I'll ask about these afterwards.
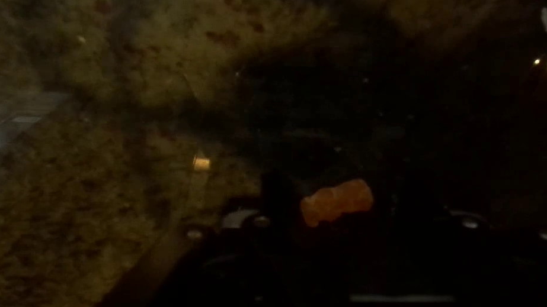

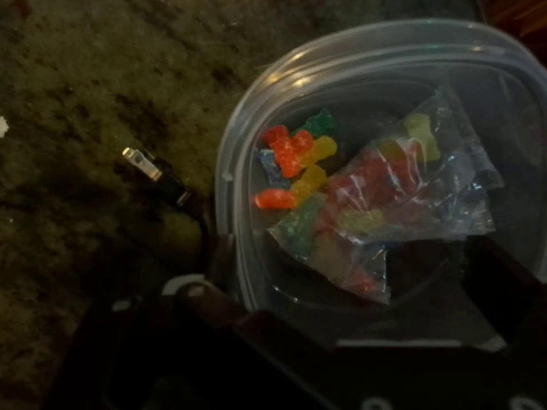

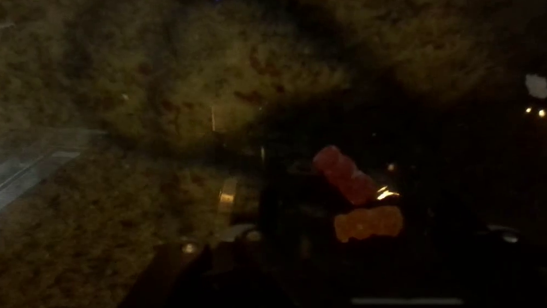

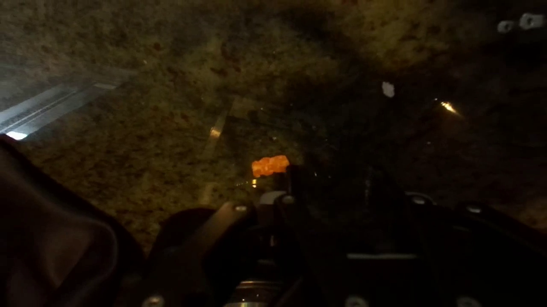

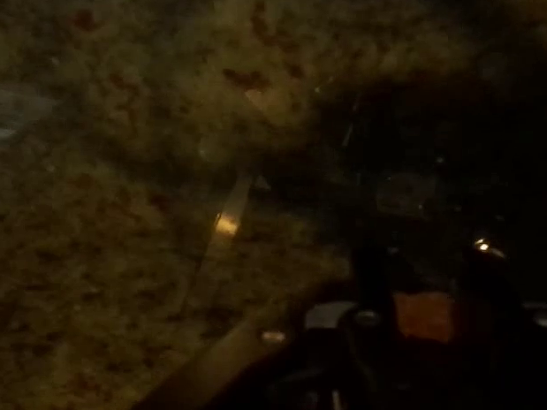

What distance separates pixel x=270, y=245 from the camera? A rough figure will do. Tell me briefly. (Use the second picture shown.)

Roughly 26 centimetres from the viewpoint.

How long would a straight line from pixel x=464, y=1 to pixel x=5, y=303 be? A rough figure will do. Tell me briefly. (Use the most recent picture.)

About 15 centimetres.

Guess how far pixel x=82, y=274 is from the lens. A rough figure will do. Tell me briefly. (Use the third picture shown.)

The camera is 18 centimetres from pixel x=82, y=274.

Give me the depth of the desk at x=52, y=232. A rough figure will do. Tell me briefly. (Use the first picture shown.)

I'd estimate 18 centimetres.

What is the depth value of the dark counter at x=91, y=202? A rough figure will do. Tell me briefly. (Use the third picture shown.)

Somewhere near 17 centimetres.

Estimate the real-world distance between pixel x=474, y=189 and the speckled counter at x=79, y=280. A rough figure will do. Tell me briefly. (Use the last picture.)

About 11 centimetres.

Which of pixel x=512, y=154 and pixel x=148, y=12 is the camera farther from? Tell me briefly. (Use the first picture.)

The farther one is pixel x=512, y=154.

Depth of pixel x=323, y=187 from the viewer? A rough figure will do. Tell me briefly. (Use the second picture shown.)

I'd estimate 24 centimetres.

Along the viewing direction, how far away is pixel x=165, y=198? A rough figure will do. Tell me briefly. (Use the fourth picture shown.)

It's 25 centimetres away.

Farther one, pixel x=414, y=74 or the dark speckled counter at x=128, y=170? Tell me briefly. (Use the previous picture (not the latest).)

The farther one is the dark speckled counter at x=128, y=170.

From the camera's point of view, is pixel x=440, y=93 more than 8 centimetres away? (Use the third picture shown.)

yes

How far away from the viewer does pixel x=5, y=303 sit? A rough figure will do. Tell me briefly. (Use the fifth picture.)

20 centimetres, roughly.

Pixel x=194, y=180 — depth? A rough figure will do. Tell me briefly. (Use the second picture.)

That's 25 centimetres.

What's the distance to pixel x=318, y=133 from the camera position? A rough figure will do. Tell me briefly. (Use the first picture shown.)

17 centimetres.

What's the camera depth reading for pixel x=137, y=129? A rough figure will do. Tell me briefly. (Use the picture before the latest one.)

About 23 centimetres from the camera.

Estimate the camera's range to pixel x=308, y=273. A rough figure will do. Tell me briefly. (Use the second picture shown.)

Looks like 26 centimetres.

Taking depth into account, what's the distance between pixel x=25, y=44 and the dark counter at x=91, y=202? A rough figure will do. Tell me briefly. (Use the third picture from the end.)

Straight line: 7 centimetres.

